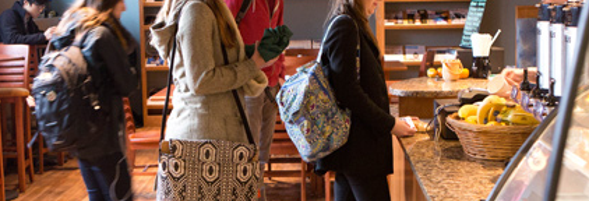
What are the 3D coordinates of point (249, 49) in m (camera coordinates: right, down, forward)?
(-0.17, -0.19, 3.20)

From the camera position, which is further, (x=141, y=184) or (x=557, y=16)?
(x=141, y=184)

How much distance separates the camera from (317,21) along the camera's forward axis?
30.6 ft

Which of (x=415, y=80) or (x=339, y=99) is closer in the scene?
(x=339, y=99)

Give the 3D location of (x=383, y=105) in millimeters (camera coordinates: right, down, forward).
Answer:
(326, 18, 3155)

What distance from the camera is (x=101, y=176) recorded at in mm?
3391

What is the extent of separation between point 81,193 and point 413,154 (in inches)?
140

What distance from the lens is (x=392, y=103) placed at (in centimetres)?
476

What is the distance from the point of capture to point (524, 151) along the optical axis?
1.60m

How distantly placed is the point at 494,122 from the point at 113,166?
1.55 metres

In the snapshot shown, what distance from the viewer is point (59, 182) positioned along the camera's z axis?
20.7 feet

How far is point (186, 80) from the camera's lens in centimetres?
294

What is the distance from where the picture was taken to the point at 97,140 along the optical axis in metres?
3.25

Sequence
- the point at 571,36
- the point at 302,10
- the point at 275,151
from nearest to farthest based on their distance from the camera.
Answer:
the point at 571,36, the point at 275,151, the point at 302,10

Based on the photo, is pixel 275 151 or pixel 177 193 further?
pixel 275 151

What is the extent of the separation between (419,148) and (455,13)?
6.46m

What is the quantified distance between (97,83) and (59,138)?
0.82ft

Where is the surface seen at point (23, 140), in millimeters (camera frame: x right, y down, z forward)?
(-1898, 278, 5966)

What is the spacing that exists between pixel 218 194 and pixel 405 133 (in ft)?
2.36

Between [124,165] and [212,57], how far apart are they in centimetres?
76

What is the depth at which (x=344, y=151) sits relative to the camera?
10.0 ft

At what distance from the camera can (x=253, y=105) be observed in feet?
12.9

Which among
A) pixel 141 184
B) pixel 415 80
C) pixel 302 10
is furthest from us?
pixel 302 10
